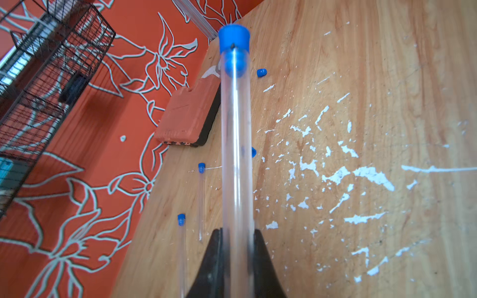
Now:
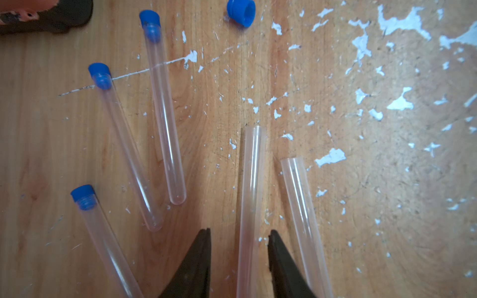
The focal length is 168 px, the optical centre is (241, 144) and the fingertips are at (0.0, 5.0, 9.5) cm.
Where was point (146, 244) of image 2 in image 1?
[195, 250]
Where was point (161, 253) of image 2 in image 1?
[199, 257]
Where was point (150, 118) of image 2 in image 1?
[213, 189]
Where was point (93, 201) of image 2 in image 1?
[183, 222]
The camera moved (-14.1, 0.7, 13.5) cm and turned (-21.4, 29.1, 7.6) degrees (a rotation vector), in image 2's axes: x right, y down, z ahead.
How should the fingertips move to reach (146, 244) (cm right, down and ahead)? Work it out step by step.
In image 1: (195, 250)
Lens distortion: small
With the camera's turn undone = (195, 250) rotated by (21.4, -29.1, -7.6) degrees = (111, 203)
Parallax in y = 203 - 244 = -41 px
Pixels from centre = 203 - 144 = 59 px
Depth = (focal length * move down - pixels from centre * move ahead) / parallax = (168 * 0.7 - 59 * 13.5) / (-41) = (117.6 - 796.5) / (-41) = -678.9 / (-41) = 16.6 cm
Right of the camera: about -9.5 cm
Down from the camera: about 9.4 cm
From the fingertips = (right, down, depth) - fingertips = (-9.5, 9.4, 16.6) - (0.0, 5.0, 9.5) = (-9.5, 4.4, 7.1) cm
Is that point where the fingertips would close? no
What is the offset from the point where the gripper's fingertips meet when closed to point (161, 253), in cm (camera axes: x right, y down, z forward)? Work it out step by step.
In image 1: (199, 257)
Lens distortion: small, but non-square pixels can throw off triangulation
Depth by eye: about 15.2 cm
Right of the camera: about -7.3 cm
Down from the camera: about 9.3 cm
From the fingertips = (right, down, depth) - fingertips = (-7.3, 9.3, 15.2) - (0.0, 5.0, 9.5) = (-7.3, 4.3, 5.7) cm
Is that point where the fingertips would close? no
